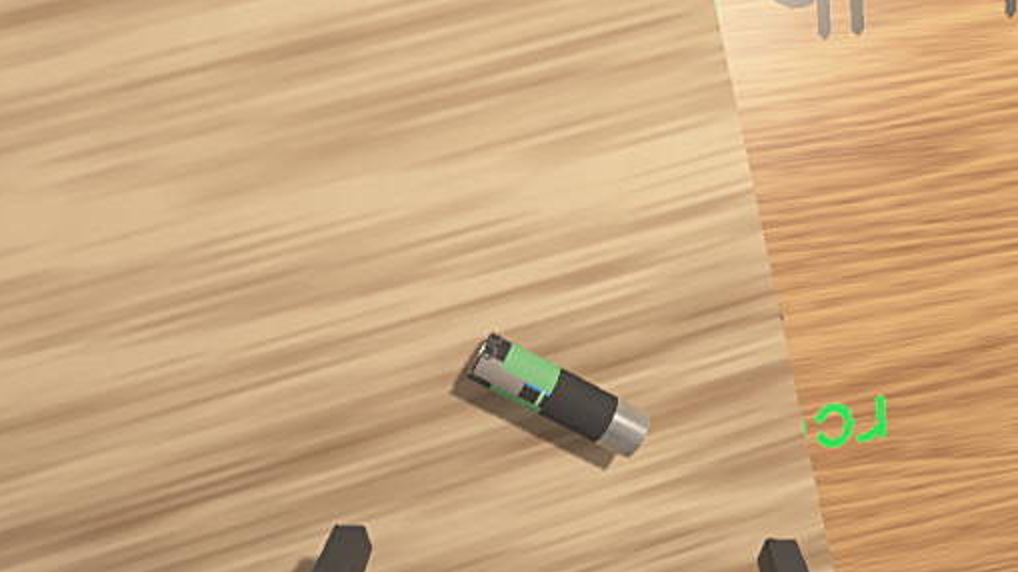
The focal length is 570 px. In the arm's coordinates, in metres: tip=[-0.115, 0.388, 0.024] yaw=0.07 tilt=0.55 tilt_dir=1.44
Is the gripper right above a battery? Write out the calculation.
Battery: pixel (559, 395)
Spot straight below the gripper: (551, 485)
Gap right in the picture ≈ 0.000 m
Gap up in the picture ≈ 0.031 m
Picture right, in the arm's axes = (cos(yaw), sin(yaw)) = (cos(0.07), sin(0.07)) = (0.998, 0.070)
Picture up, in the arm's axes = (-sin(yaw), cos(yaw)) = (-0.070, 0.998)
Move = gap right × picture right + gap up × picture up = 0.000 × (0.998, 0.070) + 0.031 × (-0.070, 0.998) = (-0.002, 0.031) m
Goal = tip + move = (-0.115, 0.388) + (-0.002, 0.031) = (-0.117, 0.419) m
Length of the move = √((-0.002)² + 0.031²) = 0.031 m
Lined up (within 0.02 m)? 0.031 ≥ 0.02, so no
